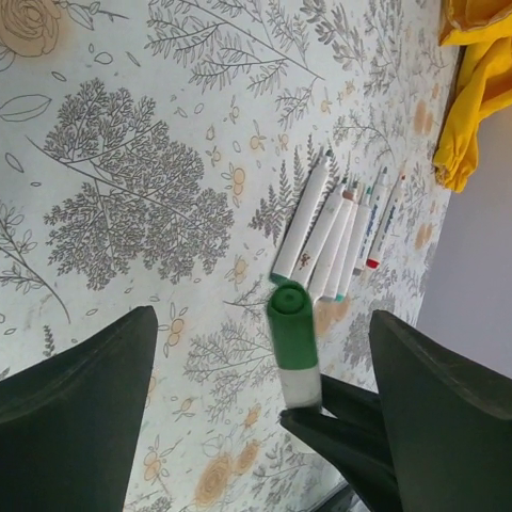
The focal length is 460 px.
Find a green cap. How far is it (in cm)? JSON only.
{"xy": [290, 315], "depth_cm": 11.5}
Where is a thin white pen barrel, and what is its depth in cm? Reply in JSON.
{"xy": [293, 240], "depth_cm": 34.3}
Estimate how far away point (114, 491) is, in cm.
11.0
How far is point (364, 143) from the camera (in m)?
0.418
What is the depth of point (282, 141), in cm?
30.6
